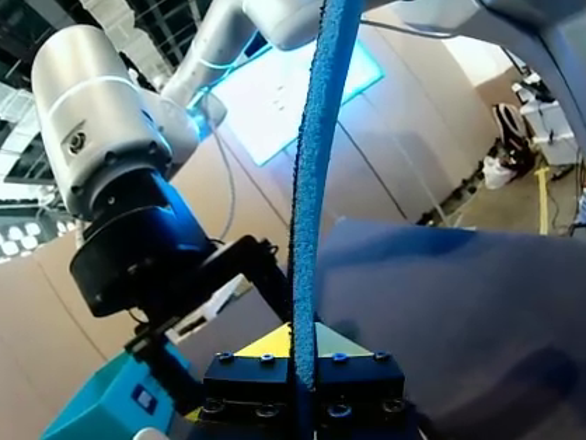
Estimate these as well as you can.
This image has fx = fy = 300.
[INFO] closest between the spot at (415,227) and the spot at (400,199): The spot at (415,227).
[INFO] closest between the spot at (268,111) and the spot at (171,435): The spot at (171,435).
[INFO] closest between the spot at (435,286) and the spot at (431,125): The spot at (435,286).
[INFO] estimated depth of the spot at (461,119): 2.30 m.
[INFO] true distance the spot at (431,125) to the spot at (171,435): 2.58 m.
